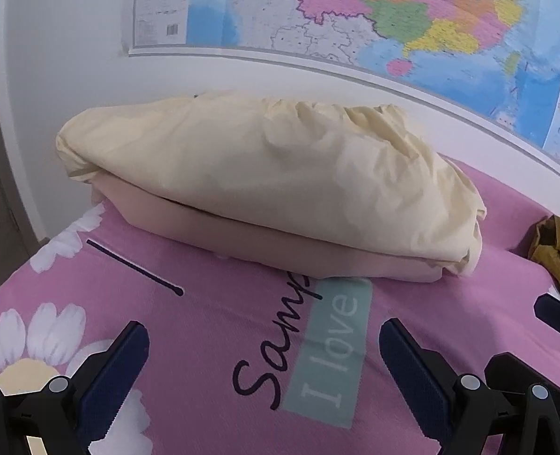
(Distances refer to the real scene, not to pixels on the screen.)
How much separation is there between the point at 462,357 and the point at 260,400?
19.4 centimetres

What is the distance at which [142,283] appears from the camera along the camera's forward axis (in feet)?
0.791

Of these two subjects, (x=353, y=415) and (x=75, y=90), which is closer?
(x=353, y=415)

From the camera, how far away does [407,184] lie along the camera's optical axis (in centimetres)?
24.4

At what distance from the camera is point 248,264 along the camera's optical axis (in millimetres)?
276

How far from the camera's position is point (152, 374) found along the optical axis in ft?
0.587

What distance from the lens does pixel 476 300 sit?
274 millimetres

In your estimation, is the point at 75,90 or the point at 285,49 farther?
the point at 75,90

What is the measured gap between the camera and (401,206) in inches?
9.25

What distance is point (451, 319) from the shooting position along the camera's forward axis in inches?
9.86

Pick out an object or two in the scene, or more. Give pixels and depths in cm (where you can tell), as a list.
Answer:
- large map (380,1)
- cream pillow (273,175): 24.8 cm
- folded pinkish blanket (245,235): 25.5 cm

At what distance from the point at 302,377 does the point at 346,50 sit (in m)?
0.414

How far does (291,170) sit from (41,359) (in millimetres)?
273

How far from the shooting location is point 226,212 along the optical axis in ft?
0.806

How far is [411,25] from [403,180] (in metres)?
0.260

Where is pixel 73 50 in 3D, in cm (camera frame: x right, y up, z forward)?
(-45.9, 41.5, 43.7)

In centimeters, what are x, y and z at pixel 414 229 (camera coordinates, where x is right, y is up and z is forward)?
(11.7, 0.0, 23.1)

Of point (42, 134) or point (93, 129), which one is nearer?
point (93, 129)
